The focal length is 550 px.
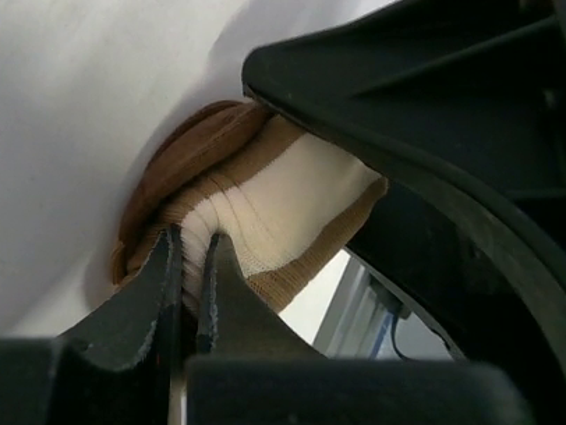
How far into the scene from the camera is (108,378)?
0.041m

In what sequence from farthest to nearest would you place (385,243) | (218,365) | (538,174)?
1. (385,243)
2. (538,174)
3. (218,365)

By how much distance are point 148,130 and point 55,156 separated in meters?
0.032

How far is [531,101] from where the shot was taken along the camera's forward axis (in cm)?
12.5

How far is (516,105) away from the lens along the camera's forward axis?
0.125 metres

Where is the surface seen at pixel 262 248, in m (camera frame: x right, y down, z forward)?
(-0.006, 0.010, 0.151)

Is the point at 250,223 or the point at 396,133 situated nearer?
the point at 396,133

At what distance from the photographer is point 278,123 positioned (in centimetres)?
15.7

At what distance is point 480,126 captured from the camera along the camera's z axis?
124mm

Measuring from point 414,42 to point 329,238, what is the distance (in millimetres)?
59

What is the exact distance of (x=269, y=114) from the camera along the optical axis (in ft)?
0.523

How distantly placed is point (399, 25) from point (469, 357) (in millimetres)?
97

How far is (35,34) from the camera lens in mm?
118

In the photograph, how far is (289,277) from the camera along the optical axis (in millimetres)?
159

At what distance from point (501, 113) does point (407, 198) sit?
7.1cm

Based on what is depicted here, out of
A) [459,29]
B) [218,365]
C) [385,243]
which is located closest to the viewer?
[218,365]

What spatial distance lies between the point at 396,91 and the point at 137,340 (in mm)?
89

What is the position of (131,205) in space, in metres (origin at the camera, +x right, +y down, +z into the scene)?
(-0.042, -0.002, 0.150)

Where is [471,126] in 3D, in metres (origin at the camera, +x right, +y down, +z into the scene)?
(0.041, -0.019, 0.125)

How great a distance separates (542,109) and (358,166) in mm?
51

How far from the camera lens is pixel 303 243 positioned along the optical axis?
0.157 metres

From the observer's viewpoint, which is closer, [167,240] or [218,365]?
[218,365]

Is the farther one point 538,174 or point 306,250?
point 306,250
